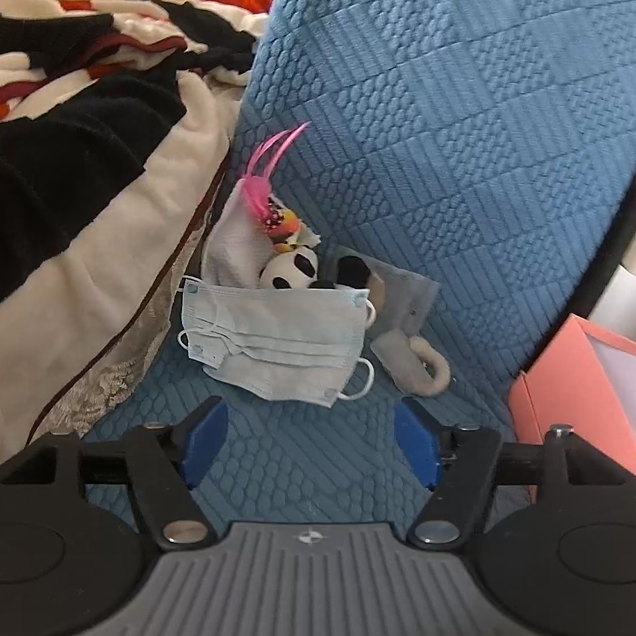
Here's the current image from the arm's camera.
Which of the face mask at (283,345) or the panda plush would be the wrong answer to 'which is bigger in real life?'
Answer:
the panda plush
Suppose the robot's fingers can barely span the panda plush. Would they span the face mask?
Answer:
no
